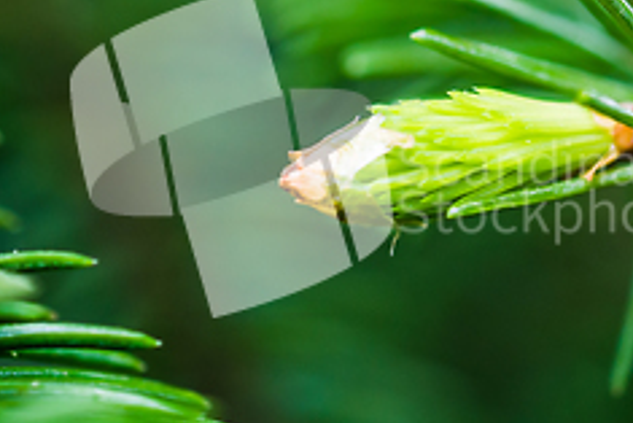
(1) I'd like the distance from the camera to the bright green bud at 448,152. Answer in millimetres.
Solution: 65
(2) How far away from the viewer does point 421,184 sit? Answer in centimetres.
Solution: 6.6
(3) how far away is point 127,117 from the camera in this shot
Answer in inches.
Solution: 3.7
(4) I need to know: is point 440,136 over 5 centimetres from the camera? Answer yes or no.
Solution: Yes.
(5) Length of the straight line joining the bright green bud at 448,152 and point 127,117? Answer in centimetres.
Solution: 3.9
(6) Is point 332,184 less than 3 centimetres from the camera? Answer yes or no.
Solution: No.
